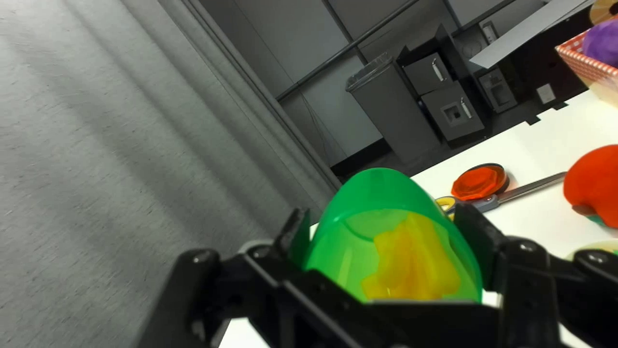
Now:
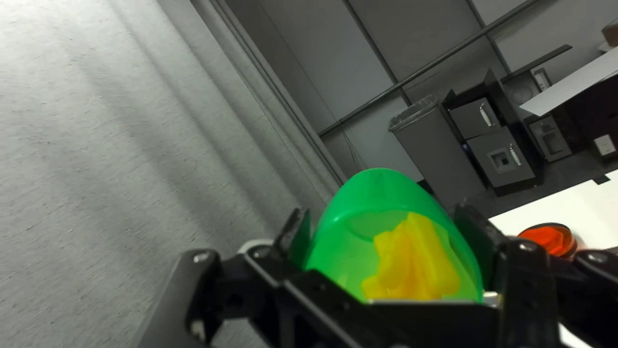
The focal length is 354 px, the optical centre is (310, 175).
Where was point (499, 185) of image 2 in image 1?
[452, 139]
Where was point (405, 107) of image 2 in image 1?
[362, 66]
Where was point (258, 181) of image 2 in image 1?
[215, 149]
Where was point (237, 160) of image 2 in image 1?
[191, 128]
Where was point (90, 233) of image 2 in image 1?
[34, 213]
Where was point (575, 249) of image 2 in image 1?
[507, 185]
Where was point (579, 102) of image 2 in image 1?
[523, 53]
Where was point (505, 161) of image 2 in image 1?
[457, 115]
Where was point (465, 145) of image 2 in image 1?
[420, 101]
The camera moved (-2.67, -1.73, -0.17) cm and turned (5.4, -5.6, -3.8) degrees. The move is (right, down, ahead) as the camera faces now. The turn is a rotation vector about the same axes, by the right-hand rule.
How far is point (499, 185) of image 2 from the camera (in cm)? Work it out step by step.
Match in image 1: (452, 139)
Lens distortion: small
Without the rotation = (452, 139) rotated by (-5.4, 5.6, 3.8) degrees = (494, 183)
Disparity in x = 494 - 499 = -5 px, too small to triangulate
Depth ≈ 224.0 cm
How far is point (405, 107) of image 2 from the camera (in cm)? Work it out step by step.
Match in image 1: (362, 66)
Lens distortion: small
Without the rotation = (362, 66) rotated by (-5.4, 5.6, 3.8) degrees = (402, 105)
Disparity in x = 402 - 405 = -3 px, too small to triangulate
Depth ≈ 281.3 cm
